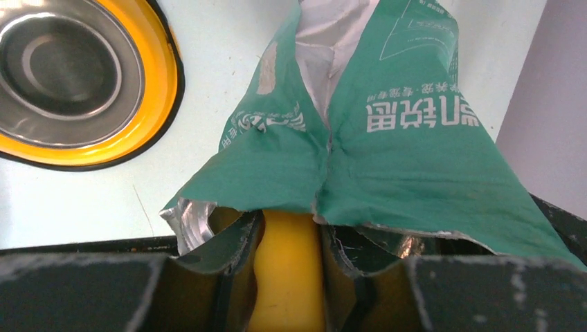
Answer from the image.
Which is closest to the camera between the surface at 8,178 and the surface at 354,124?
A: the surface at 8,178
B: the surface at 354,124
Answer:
B
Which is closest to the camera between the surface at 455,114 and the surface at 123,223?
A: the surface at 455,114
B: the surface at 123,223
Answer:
A
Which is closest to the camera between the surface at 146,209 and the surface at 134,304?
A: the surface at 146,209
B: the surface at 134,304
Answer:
B
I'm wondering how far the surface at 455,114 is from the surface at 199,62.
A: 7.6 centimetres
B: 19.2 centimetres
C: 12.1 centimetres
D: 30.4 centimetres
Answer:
D
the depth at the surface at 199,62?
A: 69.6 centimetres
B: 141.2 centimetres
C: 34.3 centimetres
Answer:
C
